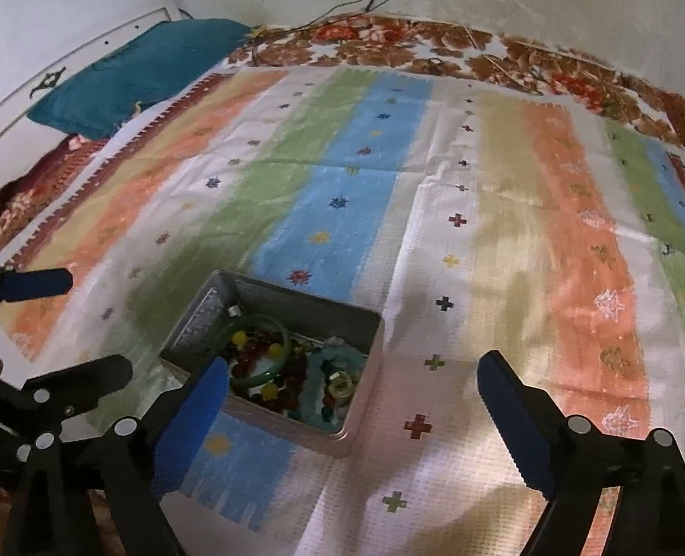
- Please report the distance between the lens and the grey rectangular tin located at (x=197, y=319). Report lengths in centimetres. Number only.
= 23.8
- Please report the distance between the lens and the striped cloth located at (x=522, y=219). Report lengths in centimetres. Number only.
= 34.1
- Please report the distance between the lens and the point at (x=266, y=402). Report lengths in centimetres. Number only.
= 23.9
- Please report the distance between the lens and the teal cushion located at (x=137, y=68). Report lengths in centimetres. Number only.
= 61.2
